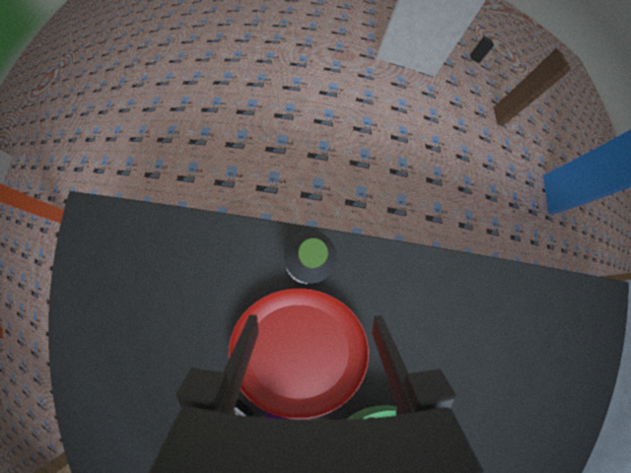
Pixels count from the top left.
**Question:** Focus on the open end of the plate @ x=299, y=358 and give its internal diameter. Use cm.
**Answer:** about 20.3 centimeters

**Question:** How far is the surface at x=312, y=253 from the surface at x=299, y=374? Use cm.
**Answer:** about 21.9 centimeters

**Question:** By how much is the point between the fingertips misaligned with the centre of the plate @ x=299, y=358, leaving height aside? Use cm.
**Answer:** about 8.6 centimeters

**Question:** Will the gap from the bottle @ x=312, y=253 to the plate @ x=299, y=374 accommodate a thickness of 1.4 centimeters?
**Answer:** no

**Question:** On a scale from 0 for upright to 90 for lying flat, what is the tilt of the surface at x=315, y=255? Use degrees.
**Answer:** about 90 deg

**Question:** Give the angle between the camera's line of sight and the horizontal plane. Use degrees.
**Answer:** about 79 deg

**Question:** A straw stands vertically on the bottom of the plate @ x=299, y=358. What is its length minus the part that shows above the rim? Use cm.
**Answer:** about 2.5 centimeters

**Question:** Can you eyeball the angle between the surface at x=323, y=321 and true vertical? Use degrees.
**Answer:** about 90 deg

